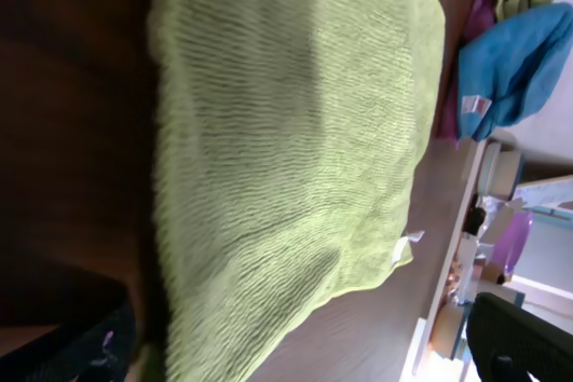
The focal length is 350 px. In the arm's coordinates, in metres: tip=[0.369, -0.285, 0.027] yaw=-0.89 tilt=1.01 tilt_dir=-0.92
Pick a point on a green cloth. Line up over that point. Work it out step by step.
Green cloth: at (299, 73)
Where the gripper would land: (193, 264)
Error right in the image ≈ 0.061 m
Error up in the image ≈ 0.051 m
Image right, in the arm's axes = (cos(yaw), sin(yaw)) = (cos(-0.89), sin(-0.89)) = (0.629, -0.777)
Image up, in the arm's axes = (-sin(yaw), cos(yaw)) = (0.777, 0.629)
Move = error right · image right + error up · image up = 0.061 · (0.629, -0.777) + 0.051 · (0.777, 0.629) = (0.078, -0.015) m
Target = tip + move = (0.369, -0.285) + (0.078, -0.015) = (0.447, -0.300) m
Distance to move = √(0.078² + (-0.015)²) = 0.079 m
Lined up already (within 0.02 m)? 0.079 ≥ 0.02, so no
